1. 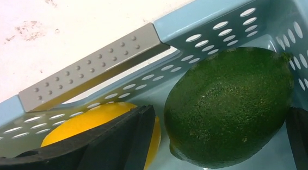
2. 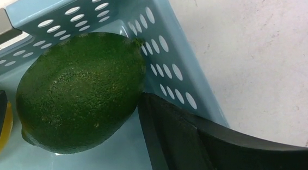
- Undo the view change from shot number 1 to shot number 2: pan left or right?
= left
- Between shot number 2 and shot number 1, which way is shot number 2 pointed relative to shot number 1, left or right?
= right
